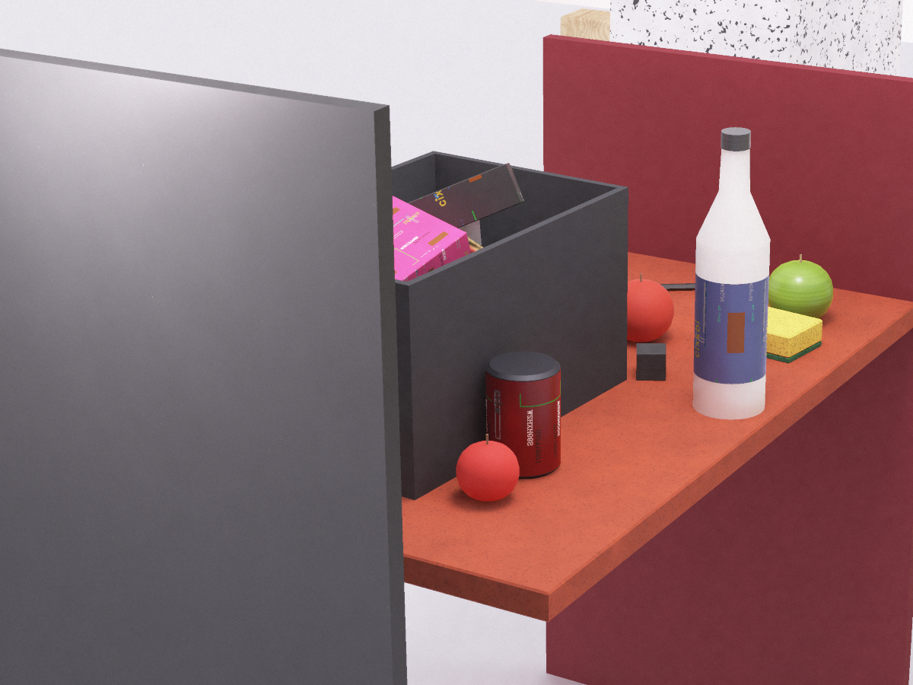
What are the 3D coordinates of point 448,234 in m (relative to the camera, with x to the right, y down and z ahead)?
(-0.008, -0.107, 2.173)

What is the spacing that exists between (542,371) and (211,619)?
483 millimetres

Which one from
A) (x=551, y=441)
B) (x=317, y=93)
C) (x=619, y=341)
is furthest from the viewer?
(x=317, y=93)

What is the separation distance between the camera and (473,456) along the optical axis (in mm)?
2111

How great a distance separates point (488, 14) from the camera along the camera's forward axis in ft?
23.551

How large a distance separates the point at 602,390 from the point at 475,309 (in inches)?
11.06

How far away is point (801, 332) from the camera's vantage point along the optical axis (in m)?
2.465

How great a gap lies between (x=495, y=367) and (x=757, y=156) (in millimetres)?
672

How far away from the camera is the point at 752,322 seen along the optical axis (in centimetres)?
227.9

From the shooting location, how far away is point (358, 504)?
66.60 inches

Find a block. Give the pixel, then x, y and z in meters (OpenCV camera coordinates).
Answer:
(650,361), at (0.212, 0.021, 2.410)

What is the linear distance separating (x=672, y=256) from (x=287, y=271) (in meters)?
1.214

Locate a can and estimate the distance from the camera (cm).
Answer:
[526, 409], 215.0 cm

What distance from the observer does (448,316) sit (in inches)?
83.61

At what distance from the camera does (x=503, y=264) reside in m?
2.182

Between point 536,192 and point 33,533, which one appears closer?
point 33,533

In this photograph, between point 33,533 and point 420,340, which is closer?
point 33,533

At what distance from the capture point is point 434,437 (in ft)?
7.040

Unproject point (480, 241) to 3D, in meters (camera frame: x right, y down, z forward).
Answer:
(0.026, -0.108, 2.373)
